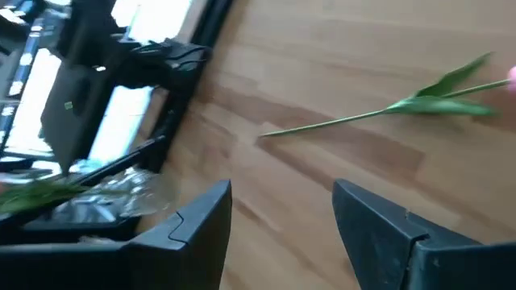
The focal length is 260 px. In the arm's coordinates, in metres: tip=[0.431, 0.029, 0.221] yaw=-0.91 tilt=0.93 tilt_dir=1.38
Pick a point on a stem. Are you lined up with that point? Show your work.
Stem: pixel (348, 119)
Going straight down, the gripper lands at: (414, 209)
Gap right in the picture ≈ -0.059 m
Gap up in the picture ≈ 0.114 m
Picture right, in the arm's axes = (cos(yaw), sin(yaw)) = (cos(-0.91), sin(-0.91)) = (0.614, -0.790)
Picture up, in the arm's axes = (-sin(yaw), cos(yaw)) = (0.790, 0.614)
Move = gap right × picture right + gap up × picture up = -0.059 × (0.614, -0.790) + 0.114 × (0.790, 0.614) = (0.054, 0.117) m
Target = tip + move = (0.431, 0.029) + (0.054, 0.117) = (0.485, 0.146) m
Distance to move = √(0.054² + 0.117²) = 0.129 m
Lined up (within 0.02 m)? 0.129 ≥ 0.02, so no
